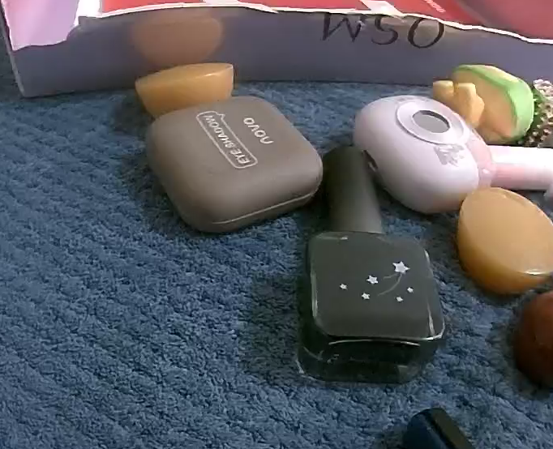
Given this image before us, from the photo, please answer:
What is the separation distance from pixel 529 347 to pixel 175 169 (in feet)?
0.372

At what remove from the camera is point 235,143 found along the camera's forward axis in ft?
0.505

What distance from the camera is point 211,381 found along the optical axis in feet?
0.378

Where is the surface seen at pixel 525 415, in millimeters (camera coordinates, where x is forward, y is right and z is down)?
(119, 71, 50)

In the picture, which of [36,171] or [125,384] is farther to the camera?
[36,171]

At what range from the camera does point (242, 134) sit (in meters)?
0.158

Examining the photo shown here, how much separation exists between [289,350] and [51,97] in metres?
0.147

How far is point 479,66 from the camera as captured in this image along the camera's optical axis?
0.190 m

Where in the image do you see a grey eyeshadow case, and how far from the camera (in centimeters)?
(237, 169), 14.6 centimeters

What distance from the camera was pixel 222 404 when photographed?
11.1 cm

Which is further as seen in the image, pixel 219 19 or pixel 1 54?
pixel 1 54

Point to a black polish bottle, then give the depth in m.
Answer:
(370, 295), 0.117 m

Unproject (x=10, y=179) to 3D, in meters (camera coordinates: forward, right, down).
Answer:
(0.155, -0.090, -0.017)

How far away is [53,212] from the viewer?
14.7cm

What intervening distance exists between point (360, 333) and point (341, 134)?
0.105 metres

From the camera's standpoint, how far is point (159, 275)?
0.443 feet

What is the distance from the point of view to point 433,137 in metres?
0.163

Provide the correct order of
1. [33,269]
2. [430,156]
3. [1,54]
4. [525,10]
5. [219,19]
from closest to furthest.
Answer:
1. [33,269]
2. [430,156]
3. [219,19]
4. [1,54]
5. [525,10]

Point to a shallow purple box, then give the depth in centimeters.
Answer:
[304, 56], 20.5 centimeters

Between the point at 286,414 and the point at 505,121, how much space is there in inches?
5.64

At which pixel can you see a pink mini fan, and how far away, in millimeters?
(427, 150), 159 millimeters
